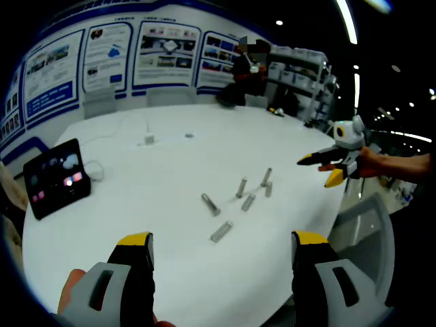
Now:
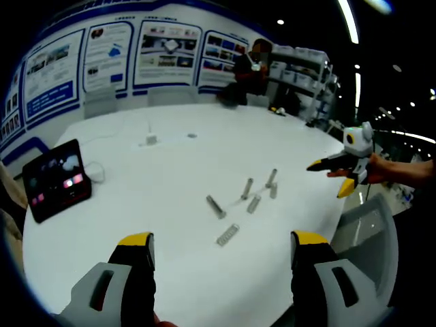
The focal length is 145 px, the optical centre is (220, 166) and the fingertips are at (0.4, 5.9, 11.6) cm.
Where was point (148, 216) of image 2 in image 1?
[145, 215]
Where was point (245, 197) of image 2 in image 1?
[240, 195]
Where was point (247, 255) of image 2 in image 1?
[241, 252]
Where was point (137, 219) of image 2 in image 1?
[135, 216]
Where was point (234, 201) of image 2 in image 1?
[229, 199]
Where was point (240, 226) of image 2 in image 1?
[234, 223]
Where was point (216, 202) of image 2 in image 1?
[212, 200]
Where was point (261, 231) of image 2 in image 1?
[256, 228]
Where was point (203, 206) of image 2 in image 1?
[198, 205]
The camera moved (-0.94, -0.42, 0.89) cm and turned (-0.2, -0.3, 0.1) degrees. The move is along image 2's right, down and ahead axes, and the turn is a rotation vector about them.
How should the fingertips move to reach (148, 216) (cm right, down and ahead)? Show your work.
Match in image 1: (145, 215)
Lens distortion: too large to triangulate
Depth by eye ≈ 24.7 cm
Right of the camera ≈ -14.0 cm
Down from the camera ≈ 9.8 cm
Offset = (right, down, depth) - fingertips = (-14.0, 9.8, 24.7) - (0.4, 5.9, 11.6) = (-14.4, 3.9, 13.1) cm
Between the fingers? no
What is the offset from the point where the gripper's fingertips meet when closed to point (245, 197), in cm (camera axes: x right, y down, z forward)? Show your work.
Match in image 1: (240, 195)
Lens distortion: small
With the camera's turn undone = (240, 195) rotated by (0.2, 0.3, -0.1) degrees = (241, 194)
Shift in x = 241 - 245 = -4 px, too small to triangulate
Depth by eye ≈ 33.0 cm
Right of the camera ≈ 5.9 cm
Down from the camera ≈ 7.1 cm
Offset = (right, down, depth) - fingertips = (5.9, 7.1, 33.0) - (0.4, 5.9, 11.6) = (5.5, 1.2, 21.4) cm
Between the fingers? no
